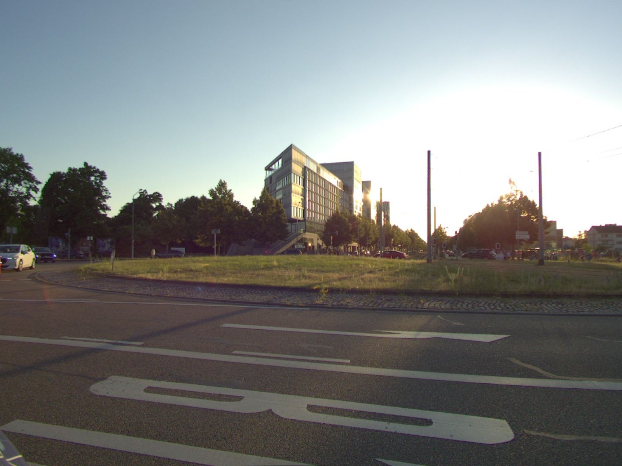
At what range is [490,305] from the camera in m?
8.87

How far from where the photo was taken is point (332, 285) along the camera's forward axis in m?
11.5

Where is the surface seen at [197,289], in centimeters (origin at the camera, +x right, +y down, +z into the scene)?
(-347, 166, 1164)

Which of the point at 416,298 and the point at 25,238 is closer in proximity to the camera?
the point at 416,298

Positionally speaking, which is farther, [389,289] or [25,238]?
[25,238]

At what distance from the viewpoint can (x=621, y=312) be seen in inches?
329

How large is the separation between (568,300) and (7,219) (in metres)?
90.8

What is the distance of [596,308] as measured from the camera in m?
8.66

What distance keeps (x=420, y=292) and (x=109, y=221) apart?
77.9 meters

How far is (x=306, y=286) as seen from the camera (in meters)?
11.3

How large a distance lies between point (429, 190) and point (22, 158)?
75.7 metres

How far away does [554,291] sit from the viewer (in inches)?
415

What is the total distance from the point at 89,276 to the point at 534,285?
16547mm

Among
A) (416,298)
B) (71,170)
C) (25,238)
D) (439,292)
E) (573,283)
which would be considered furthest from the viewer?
(71,170)

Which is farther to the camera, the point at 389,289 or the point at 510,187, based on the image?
the point at 510,187

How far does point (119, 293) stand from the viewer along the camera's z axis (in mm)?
10774

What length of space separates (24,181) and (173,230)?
37.5 m

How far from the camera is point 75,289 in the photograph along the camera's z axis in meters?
12.1

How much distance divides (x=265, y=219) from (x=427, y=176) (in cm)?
4313

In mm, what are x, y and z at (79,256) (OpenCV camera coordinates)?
(-32888, 3239, 53341)

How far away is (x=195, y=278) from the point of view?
13679 millimetres

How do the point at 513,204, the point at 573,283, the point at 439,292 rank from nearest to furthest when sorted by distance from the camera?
the point at 439,292
the point at 573,283
the point at 513,204

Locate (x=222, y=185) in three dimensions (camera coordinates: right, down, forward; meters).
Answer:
(-15.60, -8.11, 67.43)
